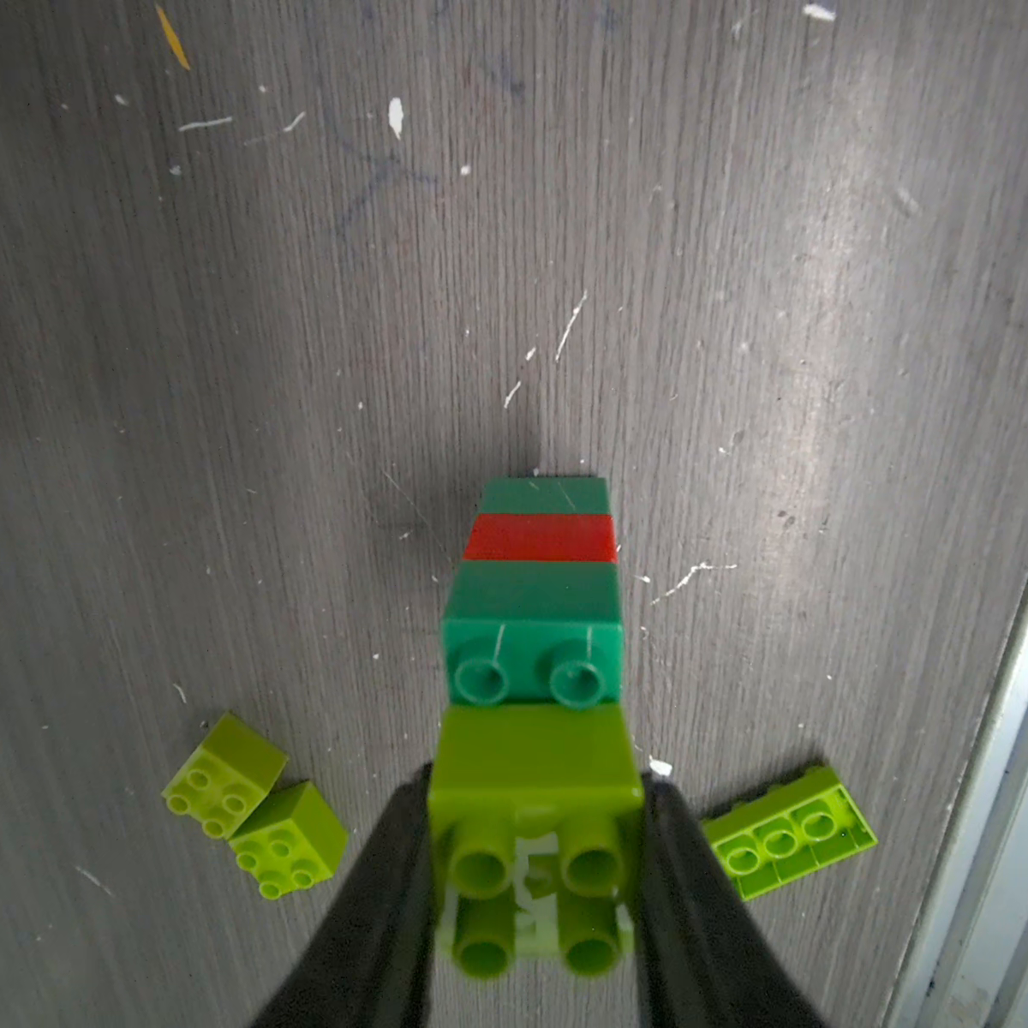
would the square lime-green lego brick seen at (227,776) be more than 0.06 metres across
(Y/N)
N
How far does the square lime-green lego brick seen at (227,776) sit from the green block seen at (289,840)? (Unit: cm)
Somewhere around 3.4 centimetres.
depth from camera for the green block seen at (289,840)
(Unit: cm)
It's 22.5 centimetres away.
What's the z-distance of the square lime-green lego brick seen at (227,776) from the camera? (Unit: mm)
The depth is 220 millimetres.
